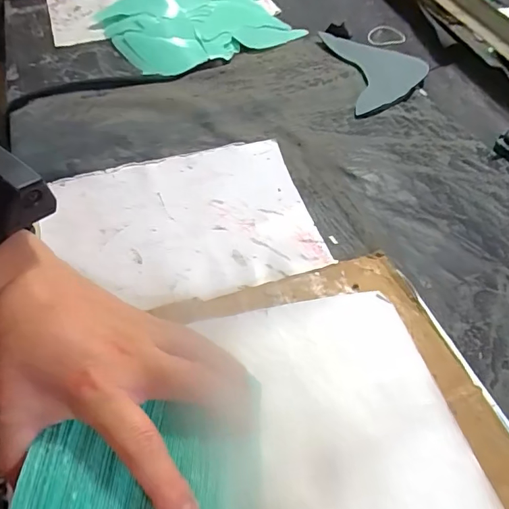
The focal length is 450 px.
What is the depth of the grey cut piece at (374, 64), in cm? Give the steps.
Opposite edges: (318, 32), (428, 73)
Real span: about 15.4 cm
Span in the image = sqrt((428 - 318)^2 + (73 - 32)^2) = 117 px
Depth = focal length * real span / span in the image = 450 * 15.4 / 117 = 59.2 cm
